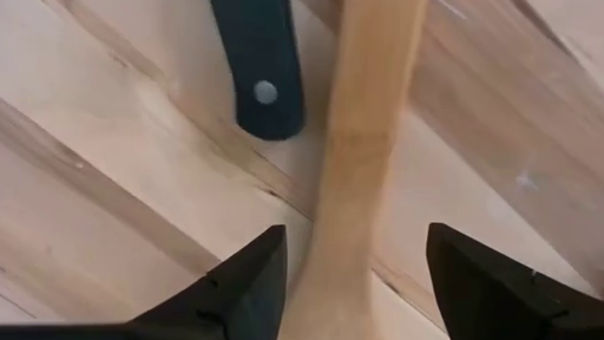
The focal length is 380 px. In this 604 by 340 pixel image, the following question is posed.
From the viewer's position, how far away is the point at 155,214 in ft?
0.498

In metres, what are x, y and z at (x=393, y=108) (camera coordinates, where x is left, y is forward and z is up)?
(-0.031, 0.128, 0.021)

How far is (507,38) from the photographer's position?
0.126m

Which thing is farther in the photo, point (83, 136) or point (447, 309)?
point (83, 136)

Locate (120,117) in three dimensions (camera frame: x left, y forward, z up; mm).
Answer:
(63, 138, 18)

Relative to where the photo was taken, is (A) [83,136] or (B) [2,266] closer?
(A) [83,136]

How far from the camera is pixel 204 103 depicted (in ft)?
0.442

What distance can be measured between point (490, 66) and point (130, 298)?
0.170 meters

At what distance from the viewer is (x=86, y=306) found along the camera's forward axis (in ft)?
0.563

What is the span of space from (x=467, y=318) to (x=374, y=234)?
7.2 centimetres

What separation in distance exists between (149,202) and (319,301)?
81 mm

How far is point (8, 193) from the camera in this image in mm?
154

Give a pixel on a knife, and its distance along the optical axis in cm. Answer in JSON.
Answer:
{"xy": [256, 41], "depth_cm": 11.4}

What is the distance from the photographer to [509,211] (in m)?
0.148

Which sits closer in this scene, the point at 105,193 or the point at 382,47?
the point at 382,47

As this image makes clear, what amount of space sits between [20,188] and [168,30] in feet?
0.286

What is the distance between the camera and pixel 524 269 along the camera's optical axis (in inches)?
2.89

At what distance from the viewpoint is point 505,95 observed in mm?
133
